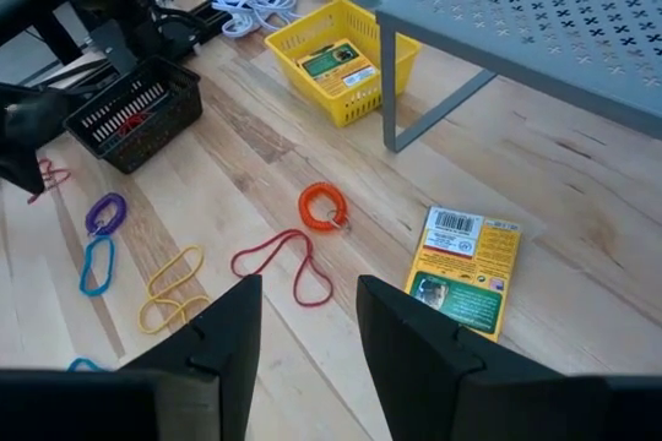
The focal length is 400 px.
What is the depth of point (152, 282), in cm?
39.6
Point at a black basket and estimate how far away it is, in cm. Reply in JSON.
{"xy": [158, 116], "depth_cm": 47.2}
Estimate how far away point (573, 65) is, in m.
0.214
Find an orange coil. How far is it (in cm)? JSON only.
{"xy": [319, 189], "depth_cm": 40.2}
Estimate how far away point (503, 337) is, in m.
0.289
